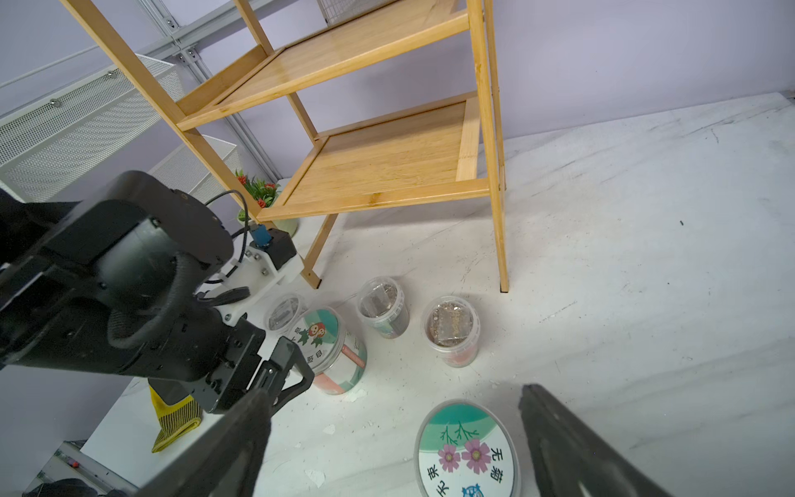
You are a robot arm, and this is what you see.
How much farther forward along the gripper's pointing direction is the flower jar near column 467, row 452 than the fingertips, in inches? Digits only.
2.8
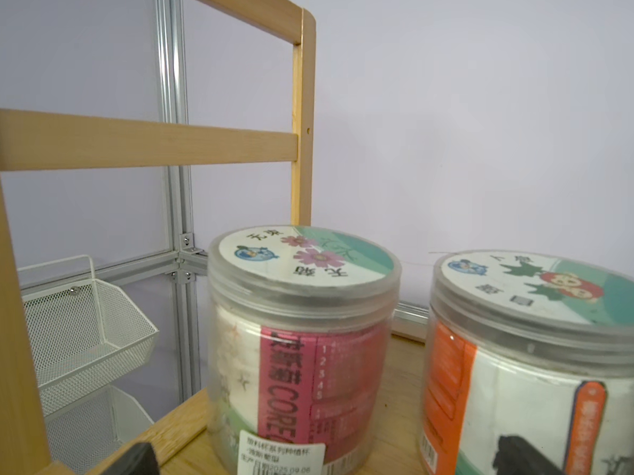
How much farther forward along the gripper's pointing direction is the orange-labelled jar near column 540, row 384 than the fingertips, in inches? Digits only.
0.9
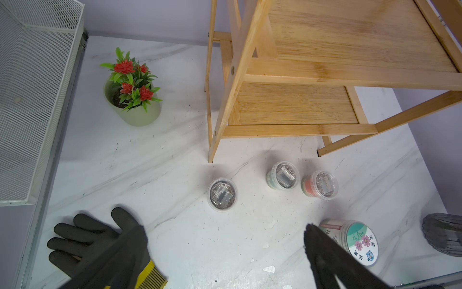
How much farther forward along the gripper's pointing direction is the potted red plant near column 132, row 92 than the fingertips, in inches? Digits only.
10.4
